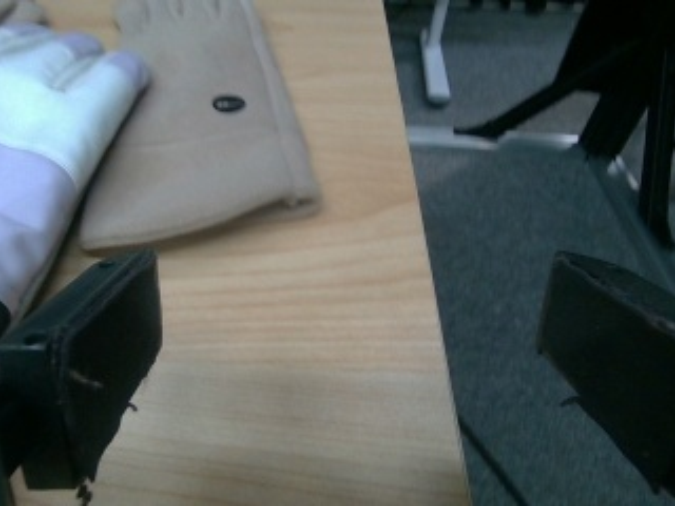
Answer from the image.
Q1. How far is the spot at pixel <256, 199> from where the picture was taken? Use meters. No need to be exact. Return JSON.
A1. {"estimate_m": 0.17}

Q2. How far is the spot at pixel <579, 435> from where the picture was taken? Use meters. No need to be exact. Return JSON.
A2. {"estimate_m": 0.83}

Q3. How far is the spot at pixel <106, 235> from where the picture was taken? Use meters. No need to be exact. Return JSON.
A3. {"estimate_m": 0.15}

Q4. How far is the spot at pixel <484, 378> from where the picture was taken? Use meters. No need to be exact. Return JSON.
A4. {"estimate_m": 0.90}

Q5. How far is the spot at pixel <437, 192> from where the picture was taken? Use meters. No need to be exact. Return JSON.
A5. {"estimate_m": 1.23}

